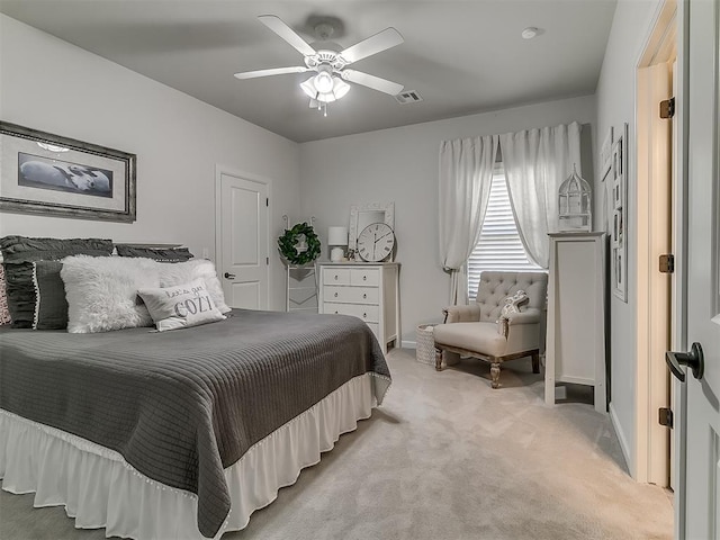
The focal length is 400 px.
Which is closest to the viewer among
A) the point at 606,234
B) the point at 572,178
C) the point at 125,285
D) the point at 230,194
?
the point at 125,285

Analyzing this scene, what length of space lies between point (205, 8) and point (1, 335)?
2178 mm

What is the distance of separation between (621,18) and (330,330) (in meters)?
2.47

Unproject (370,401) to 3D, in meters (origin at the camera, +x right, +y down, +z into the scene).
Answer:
(0.07, 0.89, 2.71)

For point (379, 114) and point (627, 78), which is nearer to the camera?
point (627, 78)

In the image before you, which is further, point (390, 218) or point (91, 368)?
point (390, 218)

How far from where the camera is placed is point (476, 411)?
2.82m

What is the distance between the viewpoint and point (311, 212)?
535cm

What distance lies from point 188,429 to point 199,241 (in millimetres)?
2856

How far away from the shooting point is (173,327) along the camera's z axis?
2.32 meters

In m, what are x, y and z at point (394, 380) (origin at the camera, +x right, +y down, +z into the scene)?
(0.30, 0.98, 3.52)

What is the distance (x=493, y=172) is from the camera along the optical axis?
13.8ft

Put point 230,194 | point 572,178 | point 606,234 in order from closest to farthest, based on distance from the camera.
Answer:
1. point 606,234
2. point 572,178
3. point 230,194

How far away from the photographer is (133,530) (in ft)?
4.94

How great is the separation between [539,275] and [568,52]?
1.83 meters

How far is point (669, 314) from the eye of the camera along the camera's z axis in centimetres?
186

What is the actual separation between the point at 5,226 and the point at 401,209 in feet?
11.7

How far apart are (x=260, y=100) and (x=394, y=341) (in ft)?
9.82

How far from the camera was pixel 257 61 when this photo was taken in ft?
10.3

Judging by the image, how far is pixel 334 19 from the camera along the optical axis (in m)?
2.57

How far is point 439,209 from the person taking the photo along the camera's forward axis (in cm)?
446

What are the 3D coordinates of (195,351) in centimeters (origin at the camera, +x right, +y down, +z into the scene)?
(-70, 35, 170)

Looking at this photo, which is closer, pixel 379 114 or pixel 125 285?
pixel 125 285
